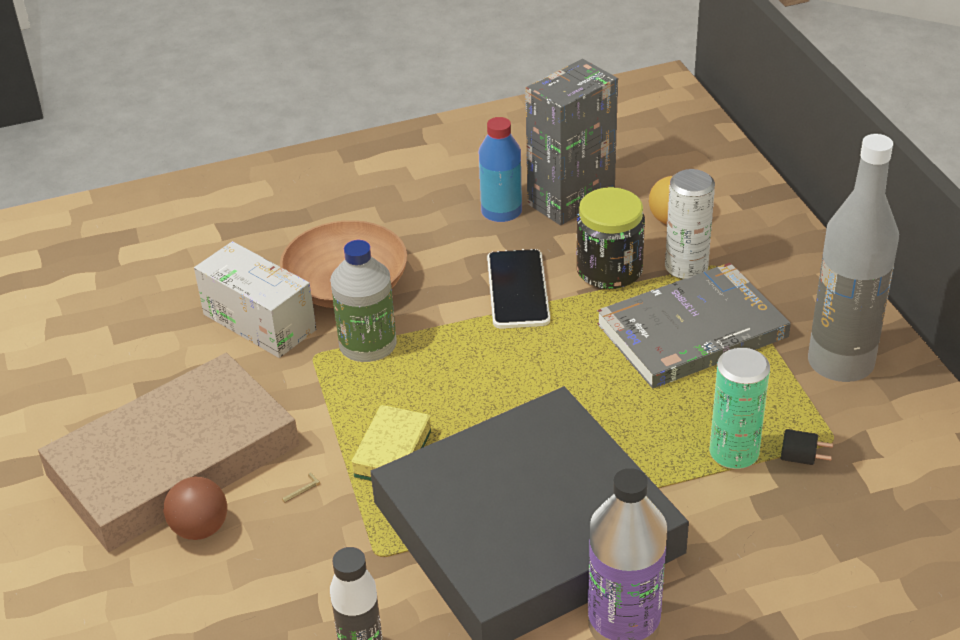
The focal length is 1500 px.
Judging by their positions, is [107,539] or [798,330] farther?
[798,330]

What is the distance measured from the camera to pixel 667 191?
1.887 m

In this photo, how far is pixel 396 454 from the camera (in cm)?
159.5

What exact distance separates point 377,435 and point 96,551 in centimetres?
31.6

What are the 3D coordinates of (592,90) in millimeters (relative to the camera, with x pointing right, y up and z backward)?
(138, 282, -1838)

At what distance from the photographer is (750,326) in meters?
1.736

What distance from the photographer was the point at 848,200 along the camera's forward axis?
1576 millimetres

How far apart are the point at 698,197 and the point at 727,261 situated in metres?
0.145

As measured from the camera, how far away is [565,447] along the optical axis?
1.561 metres

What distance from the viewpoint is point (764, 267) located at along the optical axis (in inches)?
72.98

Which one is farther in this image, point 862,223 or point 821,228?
point 821,228

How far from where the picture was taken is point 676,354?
5.592 feet

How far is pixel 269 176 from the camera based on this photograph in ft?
6.683

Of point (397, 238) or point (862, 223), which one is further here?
point (397, 238)

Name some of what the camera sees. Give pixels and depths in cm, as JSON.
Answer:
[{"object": "ball", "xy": [195, 508], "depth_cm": 151.1}, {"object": "bottle", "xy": [363, 305], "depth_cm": 168.8}]

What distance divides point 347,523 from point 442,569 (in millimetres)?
158

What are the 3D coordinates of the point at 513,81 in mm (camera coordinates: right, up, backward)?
(86, 609, -3817)

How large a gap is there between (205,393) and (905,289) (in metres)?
0.846
